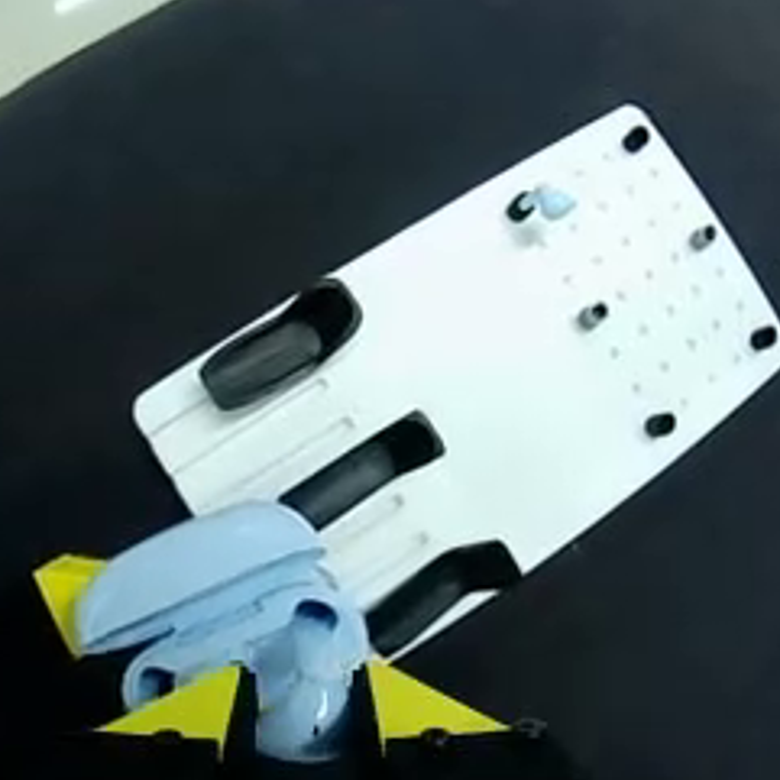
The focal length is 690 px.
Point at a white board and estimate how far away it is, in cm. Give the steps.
Position in the image: (542, 399)
Opposite edges: (382, 243), (562, 546)
Size in the image = √((562 − 382)² + (546 − 243)²) = 352 px
Real size ≈ 15.9 cm
Distance from the camera = focal length × real size ÷ size in the image = 690 × 15.9 ÷ 352 = 31.2 cm
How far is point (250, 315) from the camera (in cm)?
30.2
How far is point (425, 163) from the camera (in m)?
0.309
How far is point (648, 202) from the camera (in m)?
0.305
